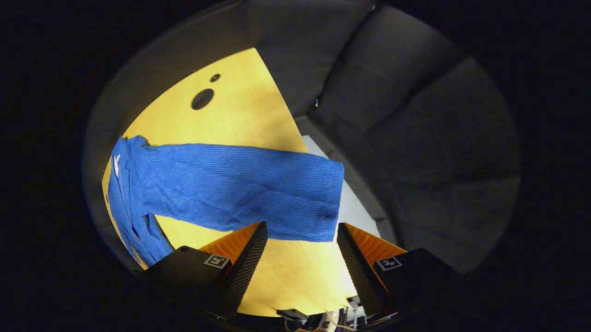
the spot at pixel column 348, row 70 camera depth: 0.40 m
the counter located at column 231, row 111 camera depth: 0.21 m
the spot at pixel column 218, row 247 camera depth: 0.08 m
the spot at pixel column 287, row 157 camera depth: 0.20 m
